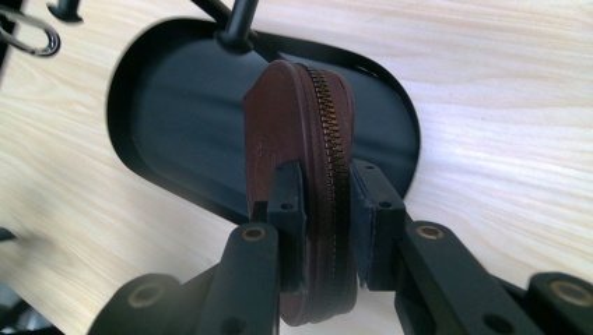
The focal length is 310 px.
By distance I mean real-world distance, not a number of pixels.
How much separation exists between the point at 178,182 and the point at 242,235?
9.78 inches

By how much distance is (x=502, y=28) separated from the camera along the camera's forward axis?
0.691 feet

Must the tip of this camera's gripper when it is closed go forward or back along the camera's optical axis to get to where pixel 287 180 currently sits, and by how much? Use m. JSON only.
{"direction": "back", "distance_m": 0.022}

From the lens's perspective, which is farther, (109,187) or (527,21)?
(109,187)

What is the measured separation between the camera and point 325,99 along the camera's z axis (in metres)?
0.10

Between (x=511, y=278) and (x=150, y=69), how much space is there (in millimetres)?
364

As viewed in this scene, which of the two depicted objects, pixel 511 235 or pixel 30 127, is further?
pixel 30 127

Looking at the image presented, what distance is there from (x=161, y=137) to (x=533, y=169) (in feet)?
1.03

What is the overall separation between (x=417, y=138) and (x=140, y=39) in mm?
270

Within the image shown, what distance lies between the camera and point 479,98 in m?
0.21

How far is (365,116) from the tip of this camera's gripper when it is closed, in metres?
0.14

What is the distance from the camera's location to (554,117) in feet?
0.65

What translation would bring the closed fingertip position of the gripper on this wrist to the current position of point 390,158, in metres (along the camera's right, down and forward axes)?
(0.062, -0.013, 0.116)

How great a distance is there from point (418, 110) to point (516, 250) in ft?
0.38

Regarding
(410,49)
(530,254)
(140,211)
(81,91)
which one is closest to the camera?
(530,254)

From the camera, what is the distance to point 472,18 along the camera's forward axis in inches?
8.58

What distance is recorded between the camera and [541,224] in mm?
195

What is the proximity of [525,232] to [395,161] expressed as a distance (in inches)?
3.72

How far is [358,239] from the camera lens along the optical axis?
8.7cm

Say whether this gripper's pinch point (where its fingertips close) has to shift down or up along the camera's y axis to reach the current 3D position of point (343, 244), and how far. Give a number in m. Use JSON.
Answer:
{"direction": "down", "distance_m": 0.018}

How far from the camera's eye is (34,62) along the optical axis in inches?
15.37

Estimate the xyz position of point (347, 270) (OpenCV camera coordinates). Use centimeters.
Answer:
(1.7, 3.4, 10.0)

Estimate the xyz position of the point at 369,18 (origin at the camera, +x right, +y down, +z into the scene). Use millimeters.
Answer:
(60, -120, 244)

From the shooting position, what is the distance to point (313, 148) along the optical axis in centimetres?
9.7

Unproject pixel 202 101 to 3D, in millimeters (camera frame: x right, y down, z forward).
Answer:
(-90, -64, 293)

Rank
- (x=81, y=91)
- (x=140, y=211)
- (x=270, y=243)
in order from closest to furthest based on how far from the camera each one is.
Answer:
(x=270, y=243) → (x=140, y=211) → (x=81, y=91)
